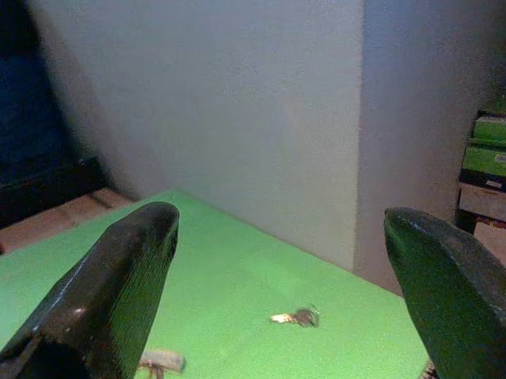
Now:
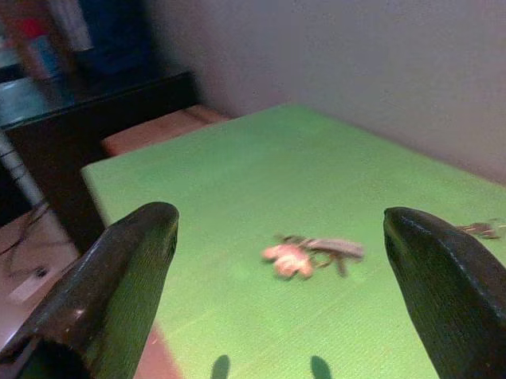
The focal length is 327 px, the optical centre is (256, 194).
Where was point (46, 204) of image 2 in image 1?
out of view
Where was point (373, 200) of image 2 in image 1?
[217, 296]
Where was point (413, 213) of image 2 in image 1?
on the gripper
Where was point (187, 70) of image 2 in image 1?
[94, 155]
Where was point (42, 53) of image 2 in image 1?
out of view
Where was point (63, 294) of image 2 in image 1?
on the gripper
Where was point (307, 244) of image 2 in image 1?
hidden
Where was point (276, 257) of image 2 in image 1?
out of view
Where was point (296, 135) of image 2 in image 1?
hidden
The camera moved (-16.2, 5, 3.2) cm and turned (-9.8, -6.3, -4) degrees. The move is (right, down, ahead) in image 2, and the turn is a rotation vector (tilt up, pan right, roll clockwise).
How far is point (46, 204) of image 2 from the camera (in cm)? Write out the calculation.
In image 1: out of view, so can't triangulate
Depth ≈ 87.3 cm
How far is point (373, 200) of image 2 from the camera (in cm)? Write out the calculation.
In image 1: (217, 296)
Lens distortion: small
With the camera's turn undone = (217, 296) rotated by (9.8, 6.3, 4) degrees = (249, 235)
Disparity in x = 249 - 373 = -124 px
Pixels from centre = 249 - 256 = -7 px
Depth = (focal length * move right - pixels from centre * move ahead) / disparity = (327 * (-16.2) - (-7) * 3.2) / (-124) = (-5297.4 - (-22.4)) / (-124) = -5275 / (-124) = 42.5 cm
